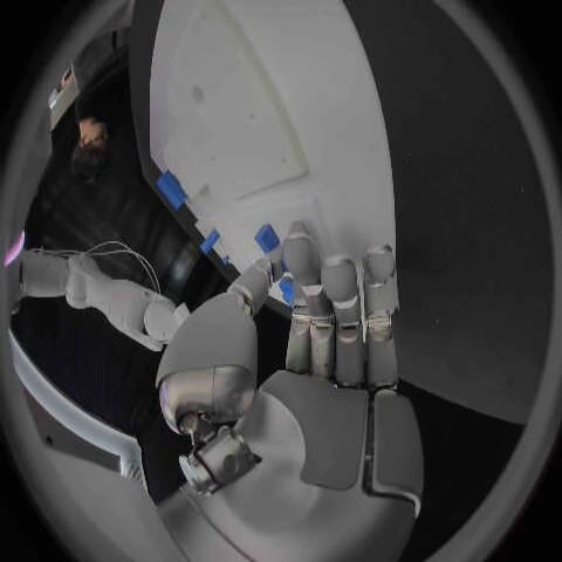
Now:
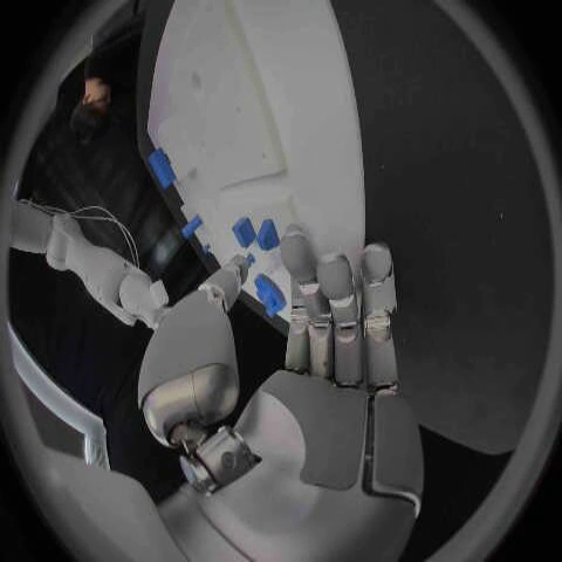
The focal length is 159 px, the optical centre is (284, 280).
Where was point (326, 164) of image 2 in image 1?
[351, 160]
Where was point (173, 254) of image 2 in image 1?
[191, 270]
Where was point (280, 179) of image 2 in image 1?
[302, 181]
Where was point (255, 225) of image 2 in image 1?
[278, 230]
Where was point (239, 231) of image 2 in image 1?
[262, 239]
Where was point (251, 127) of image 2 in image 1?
[266, 132]
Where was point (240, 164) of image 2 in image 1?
[258, 172]
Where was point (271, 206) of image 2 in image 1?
[294, 210]
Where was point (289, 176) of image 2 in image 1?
[312, 177]
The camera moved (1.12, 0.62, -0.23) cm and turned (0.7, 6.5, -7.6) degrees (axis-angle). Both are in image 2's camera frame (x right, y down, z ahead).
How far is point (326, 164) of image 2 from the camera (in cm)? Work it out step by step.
Same point in image 1: (351, 160)
Lens distortion: too large to triangulate
Depth by eye ≈ 8.3 cm
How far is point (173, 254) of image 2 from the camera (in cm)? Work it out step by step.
Same point in image 1: (191, 270)
Lens distortion: too large to triangulate
Depth by eye ≈ 104.3 cm
